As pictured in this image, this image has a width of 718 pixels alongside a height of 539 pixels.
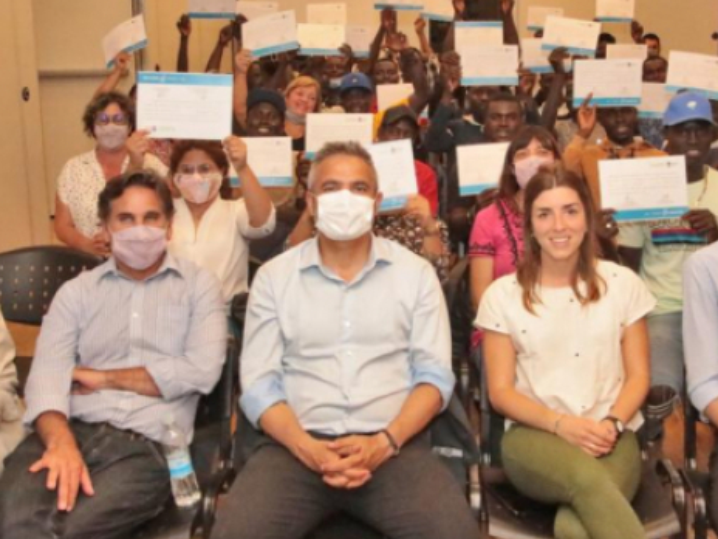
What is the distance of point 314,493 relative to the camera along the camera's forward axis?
3063 millimetres

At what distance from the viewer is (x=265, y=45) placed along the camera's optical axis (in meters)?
6.66

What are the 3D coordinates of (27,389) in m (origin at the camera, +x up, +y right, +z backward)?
(-0.35, -0.98, -3.29)

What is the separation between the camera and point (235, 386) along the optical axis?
3650mm

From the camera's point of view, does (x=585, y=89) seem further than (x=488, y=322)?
Yes

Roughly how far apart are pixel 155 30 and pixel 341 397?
837cm

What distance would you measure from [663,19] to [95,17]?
28.0ft

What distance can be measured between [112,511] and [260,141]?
6.55ft

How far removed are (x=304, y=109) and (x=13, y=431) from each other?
336 centimetres

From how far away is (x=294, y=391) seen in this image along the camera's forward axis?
10.8 feet

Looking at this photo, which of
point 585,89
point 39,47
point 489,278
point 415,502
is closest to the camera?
point 415,502

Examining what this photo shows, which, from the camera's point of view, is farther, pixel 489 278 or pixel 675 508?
pixel 489 278

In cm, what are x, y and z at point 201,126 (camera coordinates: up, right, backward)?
(55, -60, -418)

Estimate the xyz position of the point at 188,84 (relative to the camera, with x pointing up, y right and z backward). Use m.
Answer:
(0.71, -0.66, -4.18)

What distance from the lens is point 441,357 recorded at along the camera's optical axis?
3278mm

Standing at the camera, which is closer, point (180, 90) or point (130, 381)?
point (130, 381)

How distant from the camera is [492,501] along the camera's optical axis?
3149 millimetres

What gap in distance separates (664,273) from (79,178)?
8.69ft

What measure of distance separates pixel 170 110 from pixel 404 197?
37.9 inches

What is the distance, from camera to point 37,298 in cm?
413

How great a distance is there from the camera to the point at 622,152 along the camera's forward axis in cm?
513

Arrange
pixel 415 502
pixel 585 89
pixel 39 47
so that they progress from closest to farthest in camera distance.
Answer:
pixel 415 502 → pixel 585 89 → pixel 39 47

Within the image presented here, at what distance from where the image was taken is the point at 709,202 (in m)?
4.32
